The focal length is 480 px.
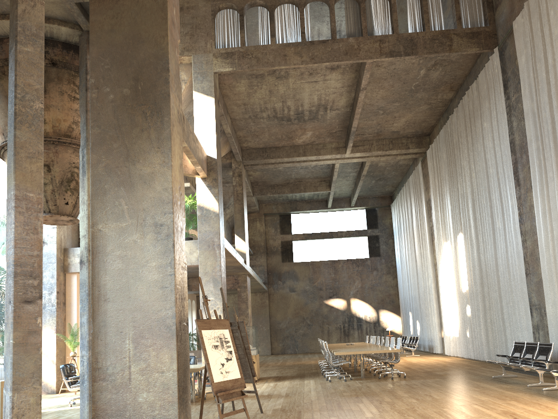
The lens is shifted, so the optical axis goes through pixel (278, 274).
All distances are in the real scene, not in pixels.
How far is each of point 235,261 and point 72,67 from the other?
29.9ft

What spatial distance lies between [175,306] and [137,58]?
133 inches

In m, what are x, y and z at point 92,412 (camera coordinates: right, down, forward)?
(-2.29, 1.70, 5.90)

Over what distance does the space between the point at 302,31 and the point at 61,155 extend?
8.35m

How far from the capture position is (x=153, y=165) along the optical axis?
20.4 ft

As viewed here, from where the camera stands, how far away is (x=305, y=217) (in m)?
58.8

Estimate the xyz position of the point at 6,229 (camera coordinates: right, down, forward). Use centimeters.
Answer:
(-320, -53, 563)

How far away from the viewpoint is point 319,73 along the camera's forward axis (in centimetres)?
1512

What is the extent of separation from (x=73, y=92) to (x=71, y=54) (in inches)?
23.6

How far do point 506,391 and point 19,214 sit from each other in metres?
8.56

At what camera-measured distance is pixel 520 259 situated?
488 inches

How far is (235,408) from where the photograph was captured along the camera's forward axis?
27.3 ft

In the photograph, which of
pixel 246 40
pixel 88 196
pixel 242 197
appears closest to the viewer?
pixel 88 196

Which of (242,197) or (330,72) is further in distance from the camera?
(242,197)

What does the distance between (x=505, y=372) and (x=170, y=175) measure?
29.9 ft

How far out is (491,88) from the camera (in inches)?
532

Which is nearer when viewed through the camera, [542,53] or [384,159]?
[542,53]

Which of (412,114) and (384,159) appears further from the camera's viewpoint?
(384,159)

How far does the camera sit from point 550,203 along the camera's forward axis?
34.9ft

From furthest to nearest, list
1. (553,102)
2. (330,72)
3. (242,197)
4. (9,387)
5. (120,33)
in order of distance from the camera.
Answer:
(242,197)
(330,72)
(553,102)
(120,33)
(9,387)

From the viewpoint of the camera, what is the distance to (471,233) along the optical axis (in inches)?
621

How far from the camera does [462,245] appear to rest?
654 inches

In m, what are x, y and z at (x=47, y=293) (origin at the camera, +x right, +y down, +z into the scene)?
(-6.39, 0.52, 13.19)
